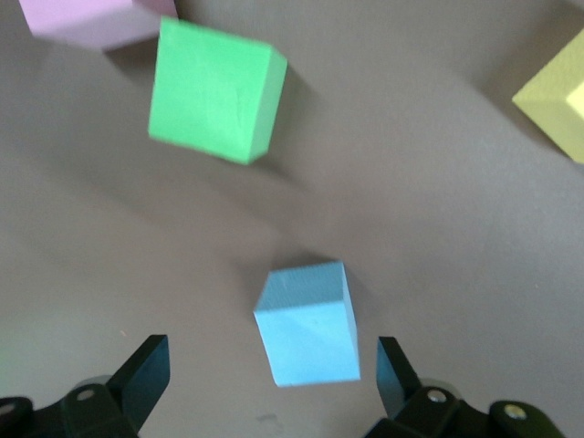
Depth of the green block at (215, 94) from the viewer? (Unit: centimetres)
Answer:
Looks like 18.8 centimetres.
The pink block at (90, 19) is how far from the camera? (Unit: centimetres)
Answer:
Maybe 18.6 centimetres.
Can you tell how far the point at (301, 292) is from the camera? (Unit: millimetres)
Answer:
243 millimetres or so.
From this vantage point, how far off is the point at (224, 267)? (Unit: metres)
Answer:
Maybe 0.290 metres.
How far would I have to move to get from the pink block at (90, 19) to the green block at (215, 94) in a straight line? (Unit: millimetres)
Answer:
Looks like 77 millimetres.
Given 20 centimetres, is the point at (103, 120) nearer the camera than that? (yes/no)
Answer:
no
